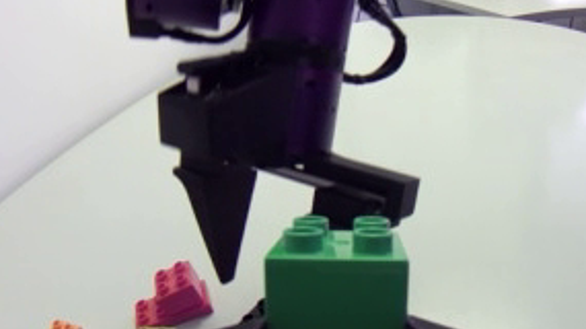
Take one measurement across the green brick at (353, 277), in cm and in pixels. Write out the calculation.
Physical size ≈ 3.2 cm
Edges: (266, 277), (408, 277)
Apparent size = 408 − 266 = 142 px
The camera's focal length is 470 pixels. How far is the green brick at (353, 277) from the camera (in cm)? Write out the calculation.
Depth = focal length × physical size ÷ apparent size = 470 × 3.2 ÷ 142 = 10.6 cm
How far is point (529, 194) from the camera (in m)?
0.39
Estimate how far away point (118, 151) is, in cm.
65.0
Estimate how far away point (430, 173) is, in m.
0.45
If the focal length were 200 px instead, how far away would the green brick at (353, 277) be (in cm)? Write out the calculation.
Depth = focal length × physical size ÷ apparent size = 200 × 3.2 ÷ 142 = 4.5 cm
